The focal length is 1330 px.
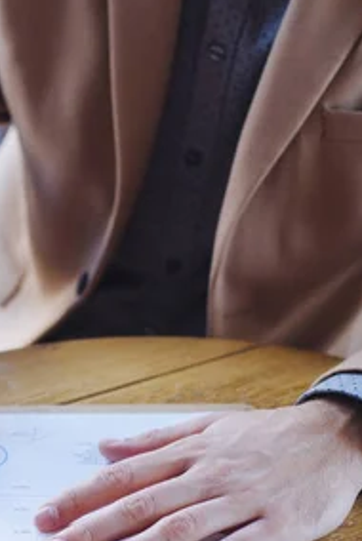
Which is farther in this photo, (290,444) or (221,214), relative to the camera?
(221,214)

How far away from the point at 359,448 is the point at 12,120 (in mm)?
699

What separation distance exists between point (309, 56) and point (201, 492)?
0.54 meters

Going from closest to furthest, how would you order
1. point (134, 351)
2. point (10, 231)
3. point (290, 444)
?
point (290, 444), point (134, 351), point (10, 231)

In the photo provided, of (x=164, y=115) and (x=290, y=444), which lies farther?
(x=164, y=115)

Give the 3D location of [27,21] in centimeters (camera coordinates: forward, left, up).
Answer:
(158, 18, 29)

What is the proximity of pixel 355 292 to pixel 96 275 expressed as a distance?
0.32m

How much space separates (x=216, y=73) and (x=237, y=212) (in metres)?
0.17

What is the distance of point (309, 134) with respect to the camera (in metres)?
1.50

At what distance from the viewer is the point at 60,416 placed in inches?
51.5

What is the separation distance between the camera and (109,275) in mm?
1721

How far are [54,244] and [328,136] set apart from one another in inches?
15.7

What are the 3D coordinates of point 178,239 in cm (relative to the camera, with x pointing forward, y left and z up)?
(166, 0, 4)

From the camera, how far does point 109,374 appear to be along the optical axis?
55.0 inches

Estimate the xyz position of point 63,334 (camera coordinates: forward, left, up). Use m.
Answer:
(1.73, 0.15, -0.08)

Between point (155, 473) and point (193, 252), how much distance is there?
20.9 inches

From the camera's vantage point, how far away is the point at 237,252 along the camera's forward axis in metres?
1.56

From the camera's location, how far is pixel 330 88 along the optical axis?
58.5 inches

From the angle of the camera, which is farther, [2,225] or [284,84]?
[2,225]

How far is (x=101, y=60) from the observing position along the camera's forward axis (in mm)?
1572

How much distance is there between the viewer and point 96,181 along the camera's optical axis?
1.64 metres

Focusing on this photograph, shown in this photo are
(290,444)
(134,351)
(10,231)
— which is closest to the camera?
(290,444)

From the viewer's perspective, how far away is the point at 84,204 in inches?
65.1
